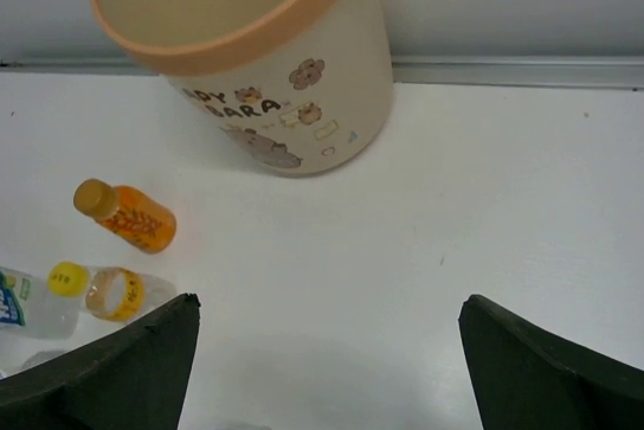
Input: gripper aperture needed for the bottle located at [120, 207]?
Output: It measures about 0.05 meters.
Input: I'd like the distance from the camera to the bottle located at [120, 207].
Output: About 0.51 meters.
